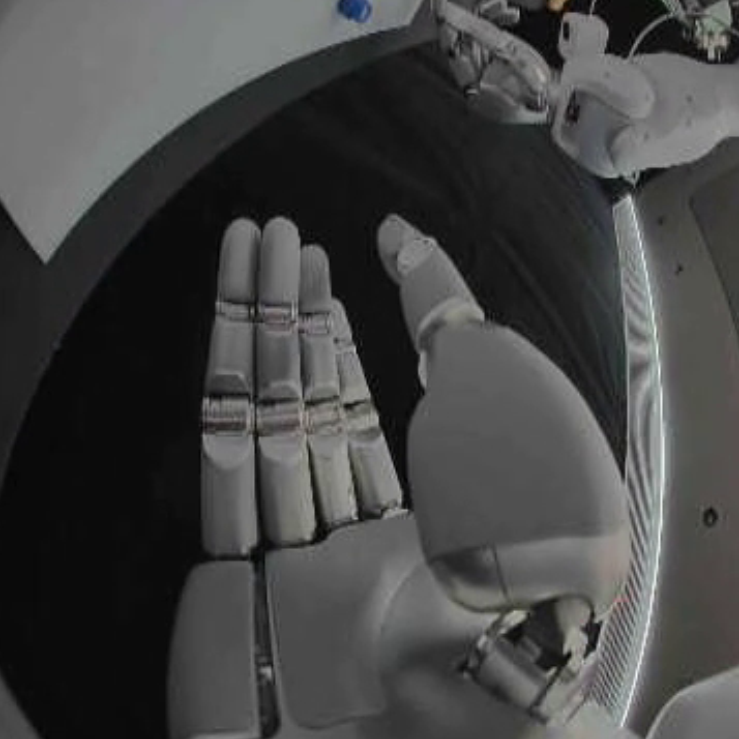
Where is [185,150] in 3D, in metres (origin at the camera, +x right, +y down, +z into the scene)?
(-0.132, -0.118, 0.149)

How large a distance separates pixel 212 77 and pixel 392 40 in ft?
0.91

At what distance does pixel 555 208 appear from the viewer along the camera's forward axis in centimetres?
123.2

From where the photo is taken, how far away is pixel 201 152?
0.17m

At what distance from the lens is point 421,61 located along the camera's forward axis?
3.374 feet

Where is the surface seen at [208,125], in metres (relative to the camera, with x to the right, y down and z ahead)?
(-0.119, -0.134, 0.152)

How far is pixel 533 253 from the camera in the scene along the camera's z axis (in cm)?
105.6

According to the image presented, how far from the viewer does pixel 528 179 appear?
1.18 meters

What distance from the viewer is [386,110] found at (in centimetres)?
87.9

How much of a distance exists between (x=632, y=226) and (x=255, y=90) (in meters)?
2.69

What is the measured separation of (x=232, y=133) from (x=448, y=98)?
1.31m

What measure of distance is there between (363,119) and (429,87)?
1.544 feet

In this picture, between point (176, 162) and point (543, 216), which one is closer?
point (176, 162)

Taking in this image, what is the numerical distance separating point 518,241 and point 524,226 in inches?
4.43

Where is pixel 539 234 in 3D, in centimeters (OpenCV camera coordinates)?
(79.6, -51.5, 110.6)

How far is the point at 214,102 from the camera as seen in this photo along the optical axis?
14.2 cm

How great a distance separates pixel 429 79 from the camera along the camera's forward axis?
101.8 cm

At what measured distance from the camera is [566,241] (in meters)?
1.21

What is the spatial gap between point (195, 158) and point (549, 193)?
1701 mm
